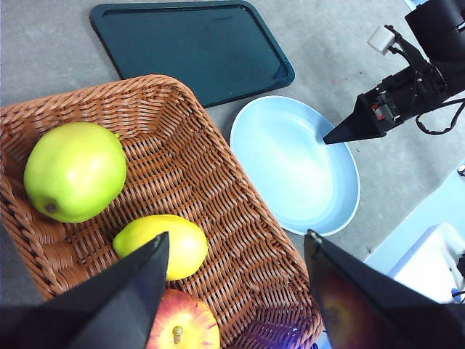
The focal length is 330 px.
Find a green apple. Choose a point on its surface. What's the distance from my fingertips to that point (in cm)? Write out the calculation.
Where the fingertips would meet: pixel (237, 241), depth ≈ 13.3 cm
Green apple: pixel (75, 172), depth ≈ 24.5 cm
Ahead = object depth − fingertip depth = 24.5 − 13.3 = 11.2 cm
Right of the fingertips ≈ -12.0 cm
Down from the fingertips ≈ -2.9 cm
Total distance = √(ahead² + right² + down²) = √(11.2² + (-12.0)² + (-2.9)²) = 16.7 cm
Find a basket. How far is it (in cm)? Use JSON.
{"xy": [219, 241], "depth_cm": 35.0}
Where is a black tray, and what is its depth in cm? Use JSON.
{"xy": [192, 43], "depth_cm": 46.4}
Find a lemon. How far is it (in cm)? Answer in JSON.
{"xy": [186, 247], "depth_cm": 27.5}
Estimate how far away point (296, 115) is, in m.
0.49
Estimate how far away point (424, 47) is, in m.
0.36
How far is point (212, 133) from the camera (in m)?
0.34
